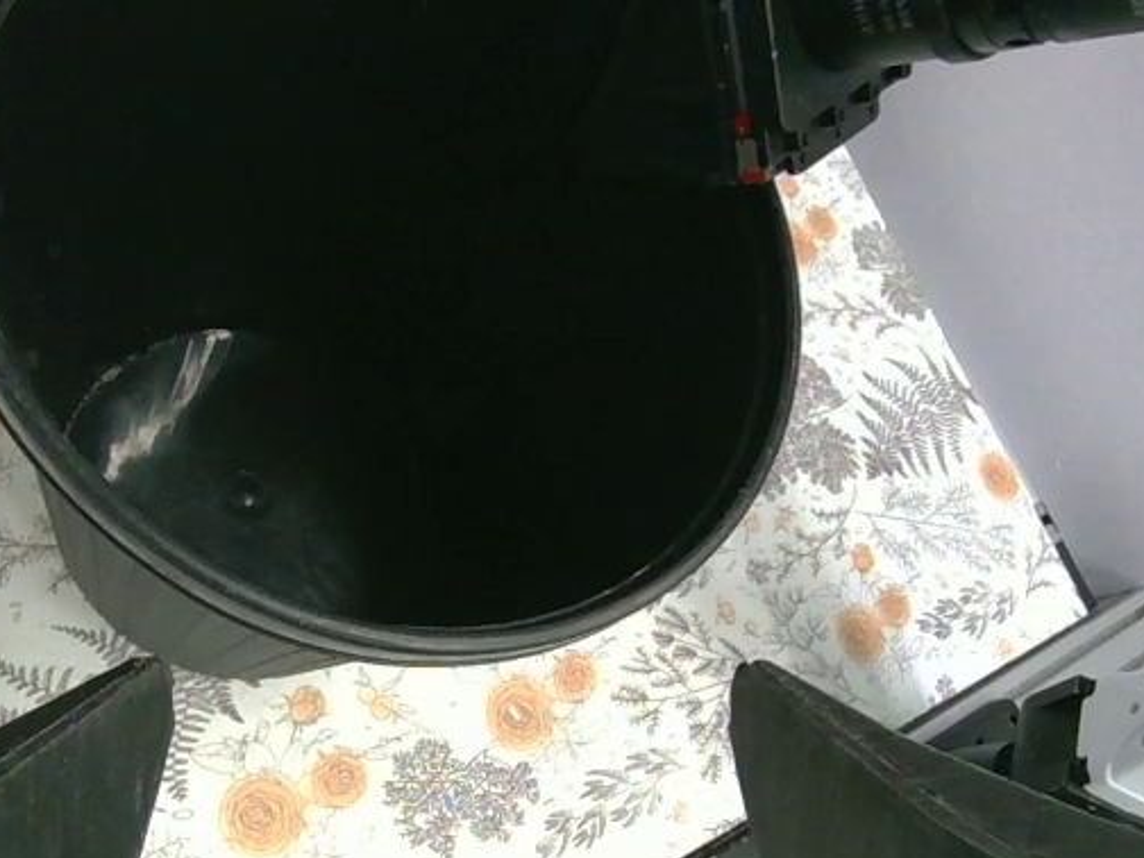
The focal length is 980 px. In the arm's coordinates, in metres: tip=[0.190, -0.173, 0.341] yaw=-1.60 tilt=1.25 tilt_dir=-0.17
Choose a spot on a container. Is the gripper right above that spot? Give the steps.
Container: pixel (387, 362)
Where the gripper would land: (173, 833)
Gap right in the picture ≈ 0.067 m
Gap up in the picture ≈ 0.214 m
Picture right, in the arm's axes = (cos(yaw), sin(yaw)) = (cos(-1.60), sin(-1.60)) = (-0.029, -1.000)
Picture up, in the arm's axes = (-sin(yaw), cos(yaw)) = (1.000, -0.029)
Move = gap right × picture right + gap up × picture up = 0.067 × (-0.029, -1.000) + 0.214 × (1.000, -0.029) = (0.212, -0.073) m
New position = tip + move = (0.190, -0.173) + (0.212, -0.073) = (0.402, -0.246) m
Distance to move = √(0.212² + (-0.073)²) = 0.224 m
Lined up (within 0.02 m)? 0.224 ≥ 0.02, so no
